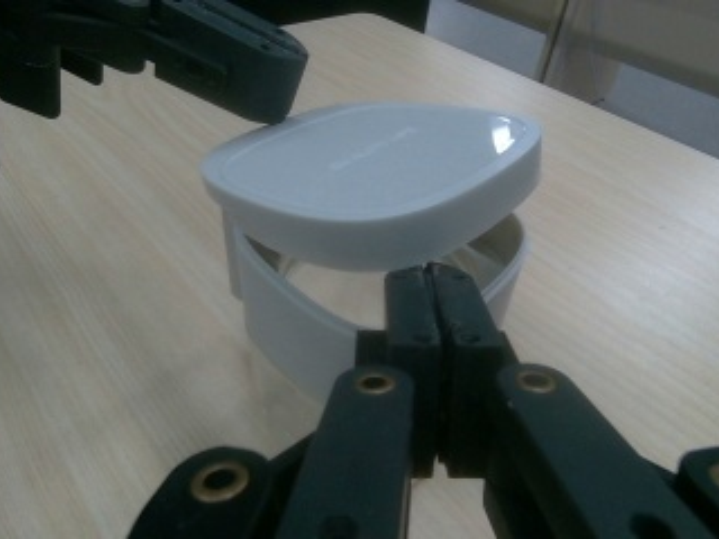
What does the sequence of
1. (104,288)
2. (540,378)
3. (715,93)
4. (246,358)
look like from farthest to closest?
(715,93) → (104,288) → (246,358) → (540,378)

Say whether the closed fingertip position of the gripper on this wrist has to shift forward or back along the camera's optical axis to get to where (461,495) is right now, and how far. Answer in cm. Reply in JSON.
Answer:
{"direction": "forward", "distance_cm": 7.6}

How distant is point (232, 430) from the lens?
0.663 ft

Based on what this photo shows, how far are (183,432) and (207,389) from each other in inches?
0.82

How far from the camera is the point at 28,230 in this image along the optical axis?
0.281 metres

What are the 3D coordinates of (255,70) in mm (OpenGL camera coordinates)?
(-31, 59, -147)

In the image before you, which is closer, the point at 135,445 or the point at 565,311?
the point at 135,445

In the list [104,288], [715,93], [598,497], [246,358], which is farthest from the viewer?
[715,93]

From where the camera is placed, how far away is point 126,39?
0.435 feet

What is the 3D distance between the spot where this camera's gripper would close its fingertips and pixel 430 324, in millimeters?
31

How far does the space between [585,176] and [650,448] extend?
219 mm

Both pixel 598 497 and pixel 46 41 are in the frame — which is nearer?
pixel 598 497

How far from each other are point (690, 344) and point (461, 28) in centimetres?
227.8

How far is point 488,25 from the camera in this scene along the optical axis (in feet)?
6.827

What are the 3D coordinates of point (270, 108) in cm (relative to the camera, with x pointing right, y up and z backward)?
(-2.8, 5.1, -15.5)

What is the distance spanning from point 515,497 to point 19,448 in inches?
7.98

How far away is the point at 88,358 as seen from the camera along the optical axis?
0.731 ft

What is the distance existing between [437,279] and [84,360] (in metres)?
0.189

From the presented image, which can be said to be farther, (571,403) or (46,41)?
(46,41)

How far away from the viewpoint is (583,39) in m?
1.527

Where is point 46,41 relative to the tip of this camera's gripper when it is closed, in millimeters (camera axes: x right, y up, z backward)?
(-91, 63, -11)

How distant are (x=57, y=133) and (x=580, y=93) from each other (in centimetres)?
189.0

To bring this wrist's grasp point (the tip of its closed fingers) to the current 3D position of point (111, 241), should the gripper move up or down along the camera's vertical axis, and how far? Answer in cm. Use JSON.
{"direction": "up", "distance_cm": 2.2}

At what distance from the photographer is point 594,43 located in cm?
151.4

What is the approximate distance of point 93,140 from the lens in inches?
13.85

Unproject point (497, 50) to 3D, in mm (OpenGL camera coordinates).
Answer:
(613, 970, -2130)

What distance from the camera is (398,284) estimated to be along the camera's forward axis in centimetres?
9.6
